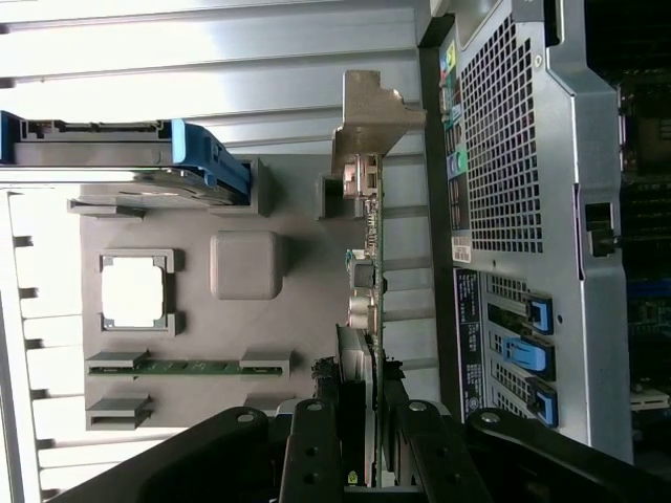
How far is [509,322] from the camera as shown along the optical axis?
0.26 metres

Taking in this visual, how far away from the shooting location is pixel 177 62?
31.1 centimetres

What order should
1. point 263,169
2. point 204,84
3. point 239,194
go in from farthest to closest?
point 204,84 → point 263,169 → point 239,194

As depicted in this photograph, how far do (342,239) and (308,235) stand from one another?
0.084 feet

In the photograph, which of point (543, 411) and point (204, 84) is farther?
point (204, 84)

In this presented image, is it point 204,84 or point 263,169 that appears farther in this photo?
point 204,84

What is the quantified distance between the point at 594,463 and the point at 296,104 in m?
0.29

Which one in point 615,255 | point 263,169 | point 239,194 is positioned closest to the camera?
point 615,255

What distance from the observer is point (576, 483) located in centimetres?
8.1

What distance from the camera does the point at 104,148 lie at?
0.526 ft

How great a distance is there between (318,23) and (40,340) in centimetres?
32.6

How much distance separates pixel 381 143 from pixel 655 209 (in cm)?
27.5

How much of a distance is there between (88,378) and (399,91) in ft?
1.01

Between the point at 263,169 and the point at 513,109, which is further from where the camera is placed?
the point at 263,169

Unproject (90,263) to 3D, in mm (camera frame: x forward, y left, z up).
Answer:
(309, 184, -5)

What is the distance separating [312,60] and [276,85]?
34 millimetres

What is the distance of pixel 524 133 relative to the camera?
0.609 feet

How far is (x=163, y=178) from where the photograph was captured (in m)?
0.17

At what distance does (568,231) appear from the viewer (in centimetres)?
15.7

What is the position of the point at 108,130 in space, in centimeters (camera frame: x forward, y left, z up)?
(16.0, 8.8, 4.9)

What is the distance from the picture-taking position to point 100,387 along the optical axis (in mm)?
312

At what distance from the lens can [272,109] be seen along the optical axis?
0.31 meters

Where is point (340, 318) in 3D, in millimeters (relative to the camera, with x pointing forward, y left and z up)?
(315, -4, -47)
